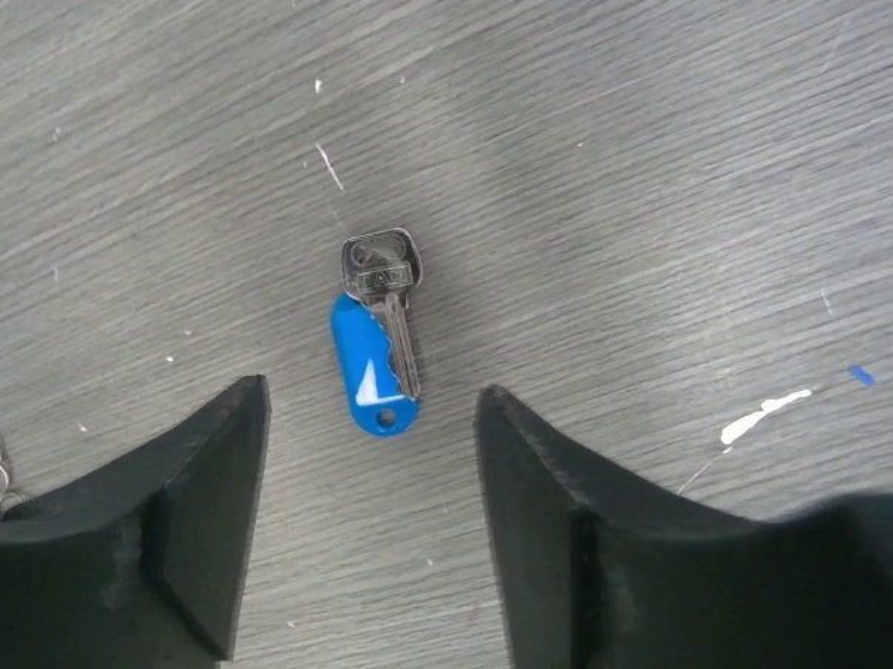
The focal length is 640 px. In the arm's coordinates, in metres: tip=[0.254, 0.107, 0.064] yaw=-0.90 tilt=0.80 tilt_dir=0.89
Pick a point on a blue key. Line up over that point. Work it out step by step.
Blue key: pixel (384, 409)
Spot straight below the gripper: (410, 363)
Error right in the picture ≈ -0.008 m
Error up in the picture ≈ -0.015 m
Picture right, in the arm's axes = (cos(yaw), sin(yaw)) = (cos(-0.90), sin(-0.90)) = (0.622, -0.783)
Picture up, in the arm's axes = (-sin(yaw), cos(yaw)) = (0.783, 0.622)
Move = error right * picture right + error up * picture up = -0.008 * (0.622, -0.783) + (-0.015) * (0.783, 0.622) = (-0.017, -0.003) m
Goal = tip + move = (0.254, 0.107) + (-0.017, -0.003) = (0.237, 0.104) m
Distance to move = sqrt((-0.017)^2 + (-0.003)^2) = 0.017 m
Lined up to begin with (within 0.02 m)? 0.017 < 0.02, so yes
